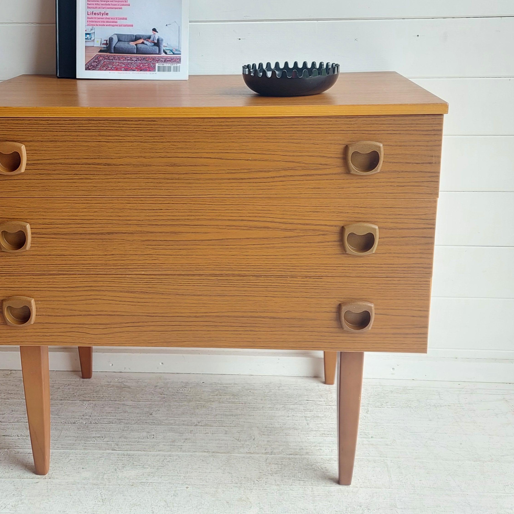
Question: the camera and the magazine more than 80 centimetres apart?
A. Yes
B. No
Answer: A

Question: Is the distance from the camera to the spot at (x=212, y=419) greater than the distance to the black ceramic dish?
A. No
B. Yes
Answer: B

Question: Can you tell how far the teak wood chest at pixel (x=190, y=223) is from the camera?
A. 108 centimetres
B. 167 centimetres
Answer: B

Question: Say how far the magazine at pixel (x=131, y=6) is from the black ceramic dish at pixel (x=290, y=78).
A. 161 centimetres
B. 43 centimetres
C. 66 centimetres
D. 103 centimetres
Answer: B

